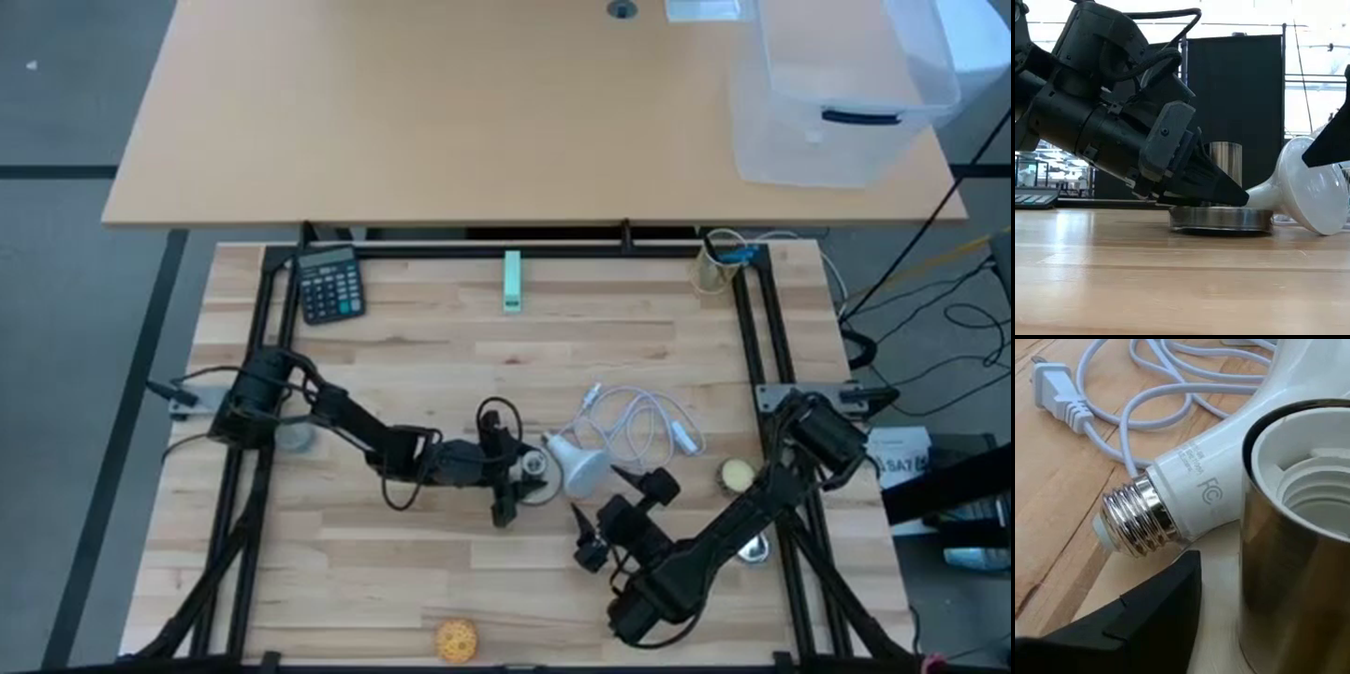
the point at (1319, 430) depth from viewpoint - 8 centimeters
straight-line distance the point at (1319, 430) to the point at (1102, 541) - 8 centimeters
depth at the point at (1186, 496) - 11 centimeters
the point at (1333, 439) to the point at (1158, 509) dist - 6 centimeters
the point at (1102, 541) depth from viewpoint - 12 centimeters
